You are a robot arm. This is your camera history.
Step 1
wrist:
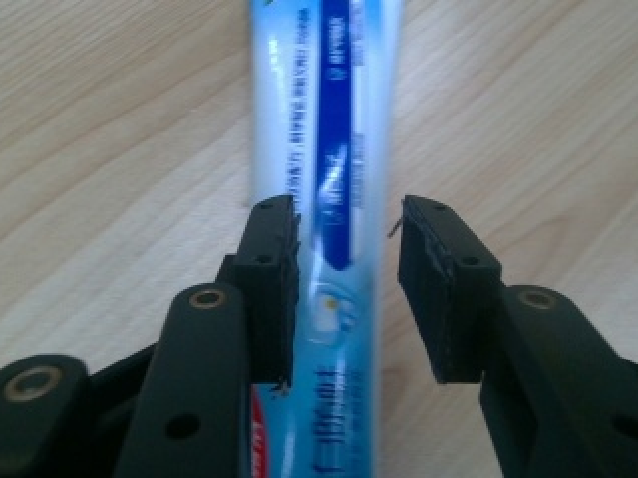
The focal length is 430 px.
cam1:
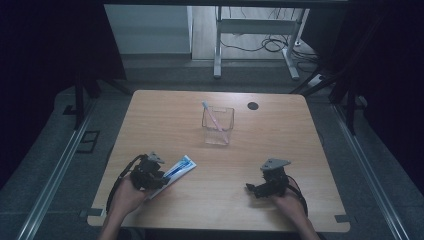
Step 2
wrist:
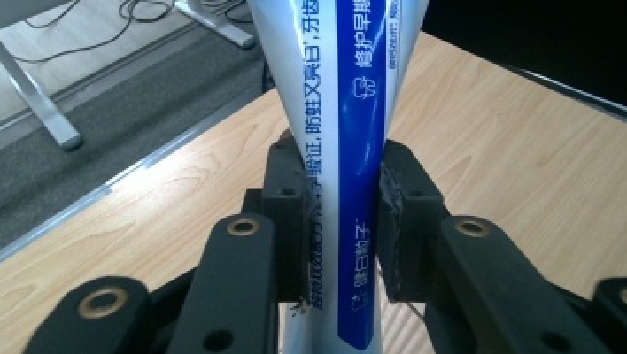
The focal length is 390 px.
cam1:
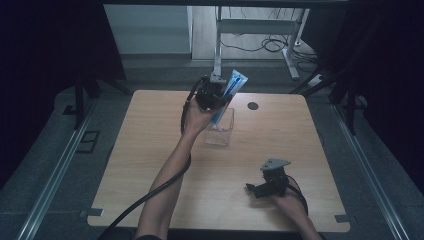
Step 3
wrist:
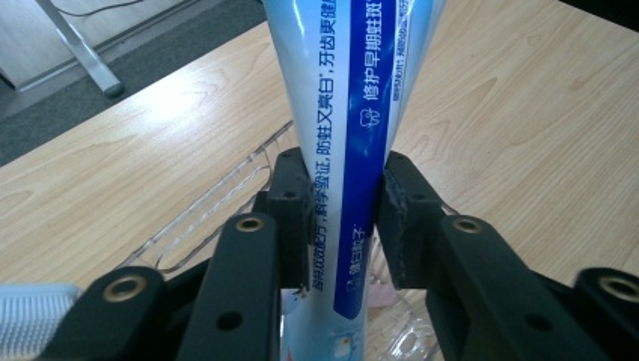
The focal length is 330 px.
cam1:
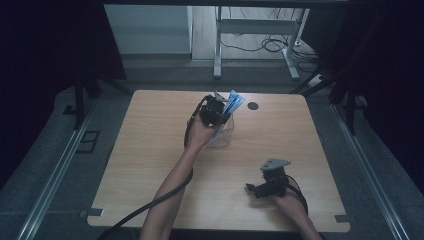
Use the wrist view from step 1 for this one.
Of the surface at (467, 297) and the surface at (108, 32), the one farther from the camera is the surface at (108, 32).
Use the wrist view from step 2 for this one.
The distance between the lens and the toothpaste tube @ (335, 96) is 89 mm.
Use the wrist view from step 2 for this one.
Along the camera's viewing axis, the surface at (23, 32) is 1614 mm out.
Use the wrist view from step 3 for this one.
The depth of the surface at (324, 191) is 91 mm.
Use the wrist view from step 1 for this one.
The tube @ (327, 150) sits 137 mm from the camera.
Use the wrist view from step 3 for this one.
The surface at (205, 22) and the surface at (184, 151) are 1297 mm apart.
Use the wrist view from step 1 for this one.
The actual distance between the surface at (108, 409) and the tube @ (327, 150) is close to 96 mm.
